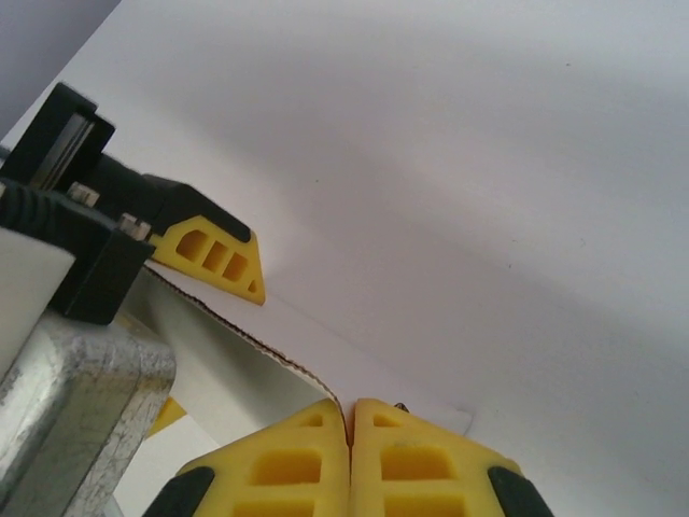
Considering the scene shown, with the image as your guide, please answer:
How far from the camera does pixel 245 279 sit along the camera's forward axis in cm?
16.7

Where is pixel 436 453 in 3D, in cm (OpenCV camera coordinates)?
(1.5, 3.3, 7.1)

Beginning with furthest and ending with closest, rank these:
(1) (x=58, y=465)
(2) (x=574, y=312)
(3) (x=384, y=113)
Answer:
(3) (x=384, y=113)
(2) (x=574, y=312)
(1) (x=58, y=465)

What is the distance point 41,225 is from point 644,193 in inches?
9.21

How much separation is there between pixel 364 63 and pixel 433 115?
8.2 cm

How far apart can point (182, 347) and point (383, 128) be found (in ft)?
0.652

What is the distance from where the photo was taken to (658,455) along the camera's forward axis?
0.530 ft

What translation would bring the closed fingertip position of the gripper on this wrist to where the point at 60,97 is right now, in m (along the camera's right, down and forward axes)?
(-0.078, -0.079, 0.018)

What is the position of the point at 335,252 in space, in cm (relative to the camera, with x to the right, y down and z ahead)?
(-0.7, -0.3, 25.9)

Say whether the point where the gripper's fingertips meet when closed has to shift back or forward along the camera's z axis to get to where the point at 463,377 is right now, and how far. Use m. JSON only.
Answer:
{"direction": "forward", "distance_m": 0.108}

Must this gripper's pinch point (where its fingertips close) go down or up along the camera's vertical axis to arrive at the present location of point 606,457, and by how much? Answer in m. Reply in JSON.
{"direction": "down", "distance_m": 0.045}

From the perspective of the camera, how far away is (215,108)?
14.52 inches

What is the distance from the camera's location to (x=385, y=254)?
9.60 inches

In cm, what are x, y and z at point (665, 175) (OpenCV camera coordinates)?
(15.2, -3.9, 19.8)

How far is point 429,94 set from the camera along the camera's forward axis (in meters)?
0.276

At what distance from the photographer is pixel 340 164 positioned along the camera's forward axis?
28.4 centimetres

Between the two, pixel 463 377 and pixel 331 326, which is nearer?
pixel 463 377

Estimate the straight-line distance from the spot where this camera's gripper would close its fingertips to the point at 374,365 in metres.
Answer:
0.129

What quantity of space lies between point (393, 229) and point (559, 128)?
0.106m

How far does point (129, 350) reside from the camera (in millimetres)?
73

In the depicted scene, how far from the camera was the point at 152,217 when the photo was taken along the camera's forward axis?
0.422ft

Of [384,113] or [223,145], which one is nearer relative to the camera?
[384,113]

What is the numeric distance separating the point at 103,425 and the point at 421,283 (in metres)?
0.178

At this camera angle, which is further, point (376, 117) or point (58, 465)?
point (376, 117)

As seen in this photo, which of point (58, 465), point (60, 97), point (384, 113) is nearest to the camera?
point (58, 465)

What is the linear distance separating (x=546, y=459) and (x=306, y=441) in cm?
14.8

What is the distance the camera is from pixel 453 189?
24.2 centimetres
